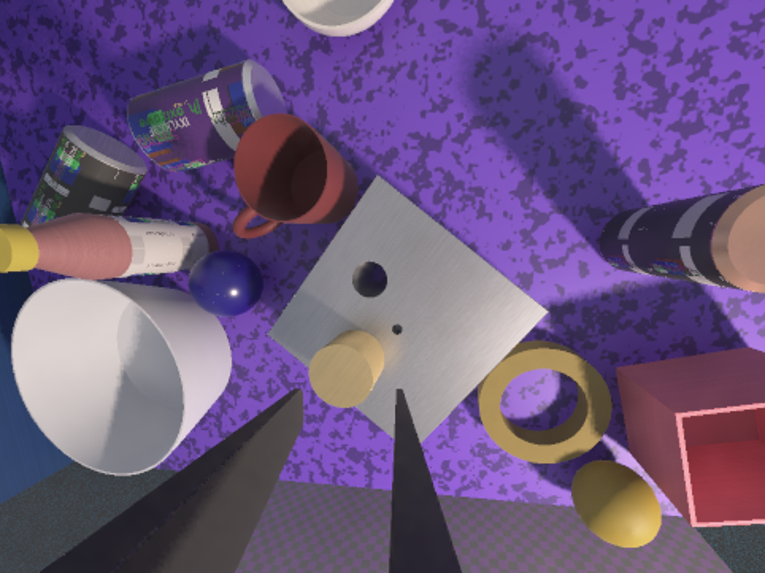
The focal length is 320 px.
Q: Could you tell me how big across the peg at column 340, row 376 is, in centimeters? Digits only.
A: 4.9
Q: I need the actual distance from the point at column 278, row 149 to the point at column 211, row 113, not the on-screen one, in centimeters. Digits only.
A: 5.6
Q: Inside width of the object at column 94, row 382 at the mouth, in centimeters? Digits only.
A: 19.3
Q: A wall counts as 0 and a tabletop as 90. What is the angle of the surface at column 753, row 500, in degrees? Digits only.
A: 0
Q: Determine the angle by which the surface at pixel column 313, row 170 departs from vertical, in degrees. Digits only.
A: 90
